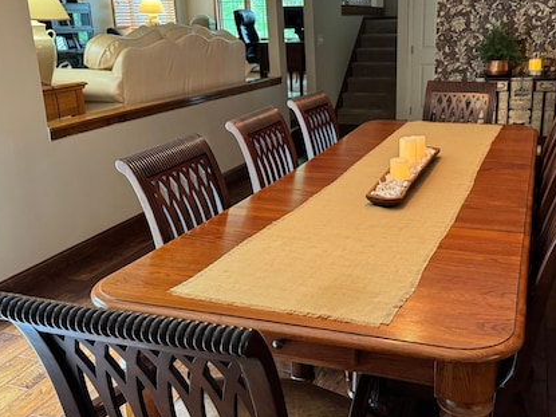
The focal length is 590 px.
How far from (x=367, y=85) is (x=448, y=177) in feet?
18.8

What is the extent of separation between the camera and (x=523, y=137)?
298 cm

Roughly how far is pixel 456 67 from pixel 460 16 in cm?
49

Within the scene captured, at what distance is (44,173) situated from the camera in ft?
11.1

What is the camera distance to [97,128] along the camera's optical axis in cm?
374

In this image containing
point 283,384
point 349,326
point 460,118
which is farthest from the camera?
point 460,118

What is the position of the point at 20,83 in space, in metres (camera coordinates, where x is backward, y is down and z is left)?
(-3.16, -0.63, 1.30)

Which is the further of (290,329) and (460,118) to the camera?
(460,118)

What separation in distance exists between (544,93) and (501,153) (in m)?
2.81

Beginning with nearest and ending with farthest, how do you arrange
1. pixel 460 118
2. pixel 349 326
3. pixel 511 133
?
pixel 349 326
pixel 511 133
pixel 460 118

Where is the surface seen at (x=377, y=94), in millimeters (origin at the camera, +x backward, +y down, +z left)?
(-7639, -1482, -1291)

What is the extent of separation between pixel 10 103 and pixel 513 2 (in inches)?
174

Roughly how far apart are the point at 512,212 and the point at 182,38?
10.8 feet

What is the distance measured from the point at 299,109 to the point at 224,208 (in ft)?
3.54

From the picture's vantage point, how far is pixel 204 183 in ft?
7.10

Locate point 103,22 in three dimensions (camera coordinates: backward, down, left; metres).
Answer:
(-8.17, -2.48, 2.30)

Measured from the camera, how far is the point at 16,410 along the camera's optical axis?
2.31 meters

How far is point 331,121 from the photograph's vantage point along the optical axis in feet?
11.2

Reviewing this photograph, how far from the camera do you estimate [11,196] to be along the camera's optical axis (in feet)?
10.4

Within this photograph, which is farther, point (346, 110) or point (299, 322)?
point (346, 110)

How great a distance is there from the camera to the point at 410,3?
6174 millimetres

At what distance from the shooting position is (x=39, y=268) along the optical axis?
11.0 ft

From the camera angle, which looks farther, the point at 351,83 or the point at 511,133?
the point at 351,83
